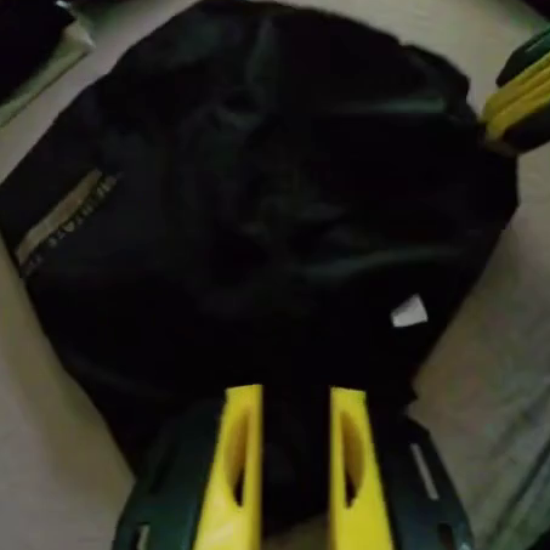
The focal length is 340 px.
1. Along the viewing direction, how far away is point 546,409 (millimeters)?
around 165 millimeters
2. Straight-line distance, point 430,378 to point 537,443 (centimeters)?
around 8.8 centimeters
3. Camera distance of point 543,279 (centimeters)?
around 19.8 centimeters
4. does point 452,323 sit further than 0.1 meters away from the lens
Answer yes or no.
yes
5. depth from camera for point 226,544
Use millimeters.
around 55 millimeters
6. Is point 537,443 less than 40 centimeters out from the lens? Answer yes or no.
yes
